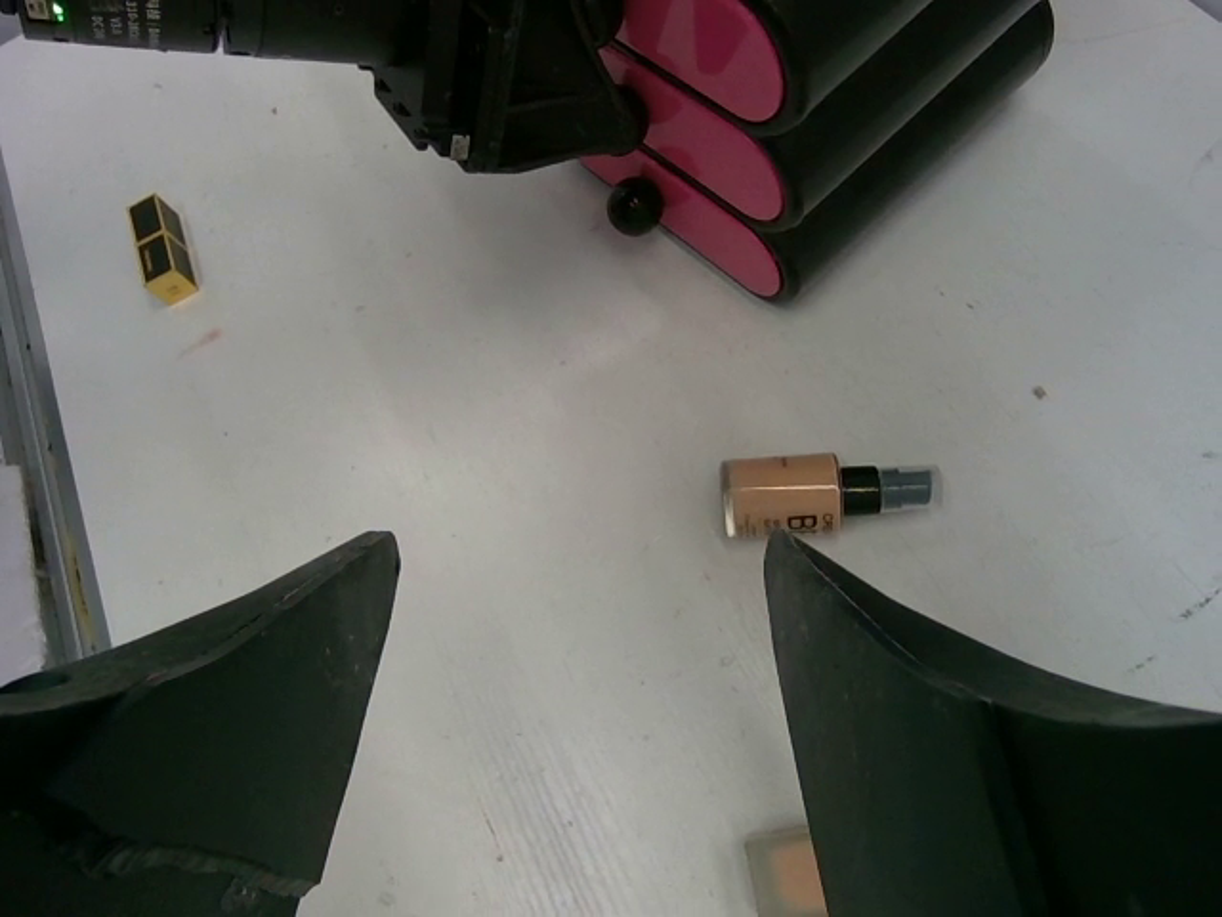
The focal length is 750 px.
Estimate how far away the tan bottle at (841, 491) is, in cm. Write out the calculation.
True size ≈ 9.4 cm
Opposite edges: (721, 500), (937, 485)
Size in pixels = sqrt((937 - 721)^2 + (500 - 485)^2) = 217 px
Depth = focal length * true size / size in pixels = 750 * 9.4 / 217 = 32.5 cm
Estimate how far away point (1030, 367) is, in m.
0.360
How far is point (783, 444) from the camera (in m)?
0.371
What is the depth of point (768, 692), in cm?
33.2
